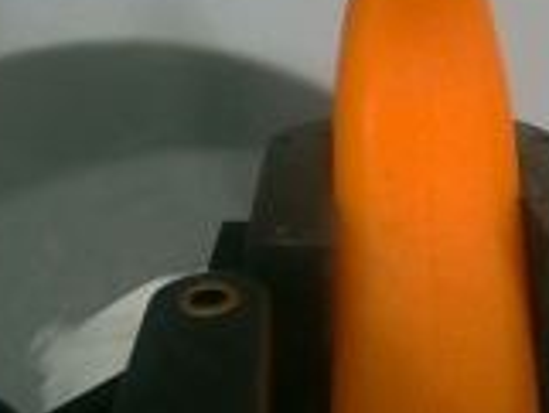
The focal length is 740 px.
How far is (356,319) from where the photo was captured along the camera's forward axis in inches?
3.15

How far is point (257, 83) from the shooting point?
9.58 inches

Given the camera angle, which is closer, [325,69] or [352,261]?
[352,261]

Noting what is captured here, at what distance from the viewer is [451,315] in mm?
78

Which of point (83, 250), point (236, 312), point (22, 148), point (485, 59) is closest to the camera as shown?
point (236, 312)

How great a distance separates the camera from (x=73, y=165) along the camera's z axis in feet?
0.793

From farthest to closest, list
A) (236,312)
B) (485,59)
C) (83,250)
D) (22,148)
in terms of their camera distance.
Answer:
(22,148), (83,250), (485,59), (236,312)

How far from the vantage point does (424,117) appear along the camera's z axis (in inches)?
3.46

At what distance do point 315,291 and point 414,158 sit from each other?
0.80 inches

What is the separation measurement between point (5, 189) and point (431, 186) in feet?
0.620

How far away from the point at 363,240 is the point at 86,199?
0.165 meters

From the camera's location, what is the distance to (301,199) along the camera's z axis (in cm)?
8.6

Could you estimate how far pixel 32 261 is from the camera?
22.7cm

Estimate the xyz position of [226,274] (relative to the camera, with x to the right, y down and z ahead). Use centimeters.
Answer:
(-0.5, 0.7, 7.7)

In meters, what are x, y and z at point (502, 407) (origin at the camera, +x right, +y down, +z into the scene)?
(0.023, 0.020, 0.074)

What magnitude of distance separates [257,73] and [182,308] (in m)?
0.182

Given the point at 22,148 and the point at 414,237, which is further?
the point at 22,148

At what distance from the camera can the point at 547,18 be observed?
232 millimetres

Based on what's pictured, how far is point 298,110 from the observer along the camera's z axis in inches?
9.23

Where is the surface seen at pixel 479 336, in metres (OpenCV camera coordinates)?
(0.021, 0.013, 0.077)

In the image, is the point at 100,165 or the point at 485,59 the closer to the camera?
the point at 485,59

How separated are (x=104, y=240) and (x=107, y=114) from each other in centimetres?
4.7
